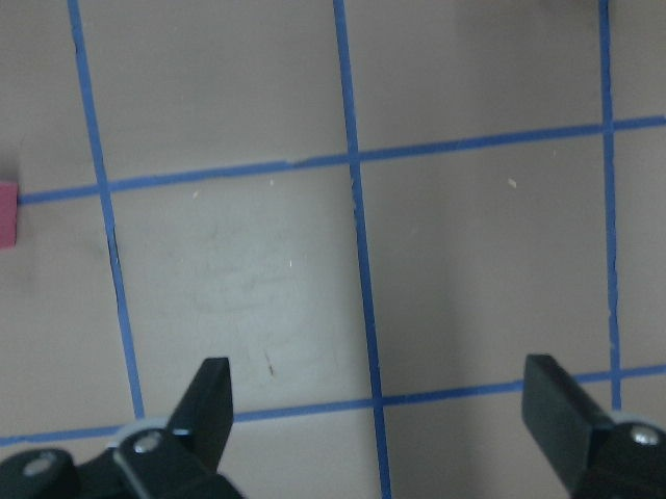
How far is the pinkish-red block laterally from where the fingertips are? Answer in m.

Left: 0.329 m.

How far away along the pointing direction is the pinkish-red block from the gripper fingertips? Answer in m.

Approximately 0.298 m.

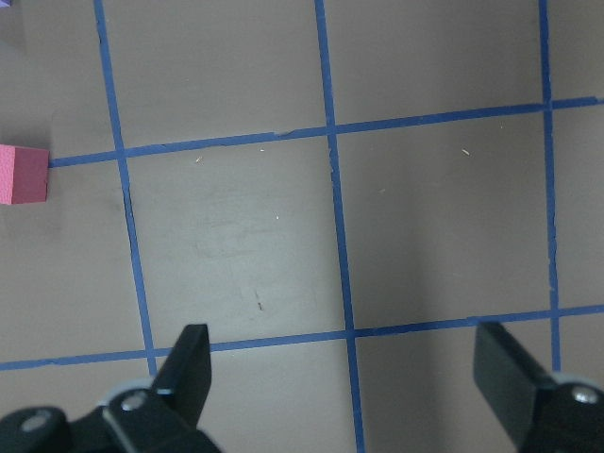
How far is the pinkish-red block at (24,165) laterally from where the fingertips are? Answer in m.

Left: 0.319 m.

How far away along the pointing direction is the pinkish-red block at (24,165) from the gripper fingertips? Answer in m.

Approximately 0.310 m.

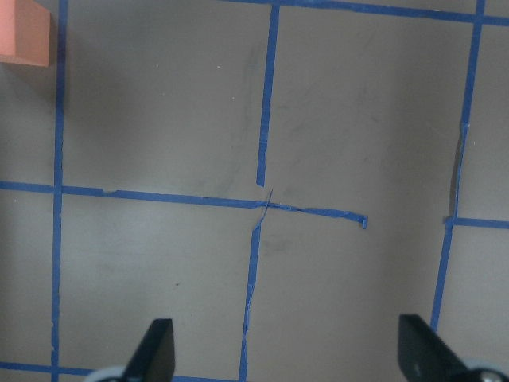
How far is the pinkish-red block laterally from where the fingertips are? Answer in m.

Left: 0.251 m.

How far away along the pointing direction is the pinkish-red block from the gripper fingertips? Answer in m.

Approximately 0.236 m.

